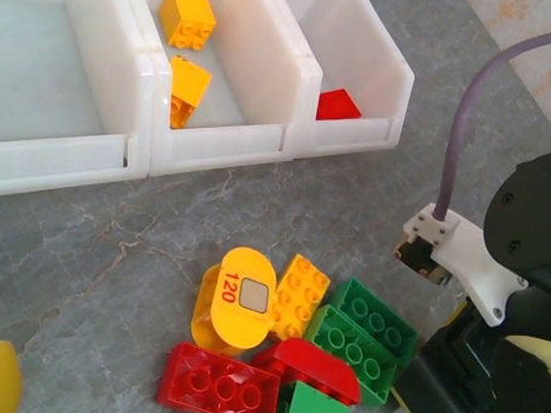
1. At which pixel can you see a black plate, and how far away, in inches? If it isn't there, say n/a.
n/a
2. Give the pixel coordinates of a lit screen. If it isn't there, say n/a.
n/a
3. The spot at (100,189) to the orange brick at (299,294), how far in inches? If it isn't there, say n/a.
6.0 inches
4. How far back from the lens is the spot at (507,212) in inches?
8.9 inches
